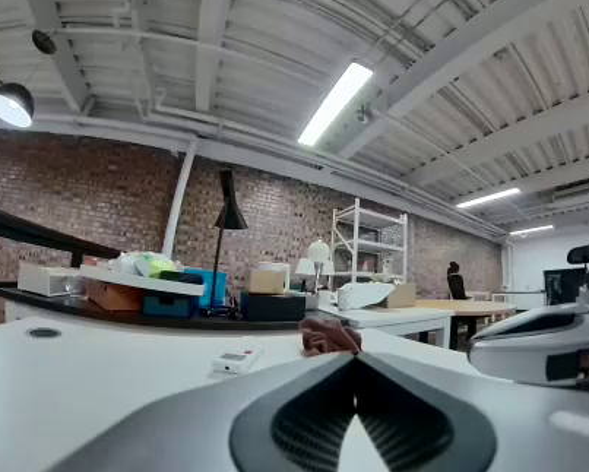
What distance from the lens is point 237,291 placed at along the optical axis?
2721 millimetres

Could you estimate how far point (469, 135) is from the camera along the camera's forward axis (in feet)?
7.456

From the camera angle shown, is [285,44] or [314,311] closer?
[314,311]

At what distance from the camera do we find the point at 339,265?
314.3 cm

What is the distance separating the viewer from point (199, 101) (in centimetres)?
227.3

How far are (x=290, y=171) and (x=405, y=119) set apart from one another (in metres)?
1.728

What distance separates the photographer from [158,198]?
103.27 inches

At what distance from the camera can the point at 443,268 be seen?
4076mm

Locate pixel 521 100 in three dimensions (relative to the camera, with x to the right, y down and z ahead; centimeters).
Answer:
(240.4, -161.1, 143.0)

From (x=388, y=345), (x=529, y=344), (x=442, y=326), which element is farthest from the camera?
(x=442, y=326)

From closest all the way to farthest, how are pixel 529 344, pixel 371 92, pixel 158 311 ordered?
pixel 529 344
pixel 158 311
pixel 371 92

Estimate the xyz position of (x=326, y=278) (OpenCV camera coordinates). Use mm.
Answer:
(422, 574, 2928)

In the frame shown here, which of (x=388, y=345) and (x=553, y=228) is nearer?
(x=388, y=345)

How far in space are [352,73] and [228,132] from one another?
5.697ft

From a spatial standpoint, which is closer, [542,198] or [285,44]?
[285,44]

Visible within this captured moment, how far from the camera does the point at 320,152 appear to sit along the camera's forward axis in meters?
2.841

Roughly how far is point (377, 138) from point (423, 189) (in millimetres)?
1835

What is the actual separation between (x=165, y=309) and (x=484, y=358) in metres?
0.730

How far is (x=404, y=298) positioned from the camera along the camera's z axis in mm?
1087

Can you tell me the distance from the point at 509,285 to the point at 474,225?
2045 mm

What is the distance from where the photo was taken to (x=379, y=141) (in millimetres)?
2916

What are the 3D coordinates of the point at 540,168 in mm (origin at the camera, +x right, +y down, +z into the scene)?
(4088, -1256, 2262)

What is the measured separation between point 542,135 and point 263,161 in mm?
3684
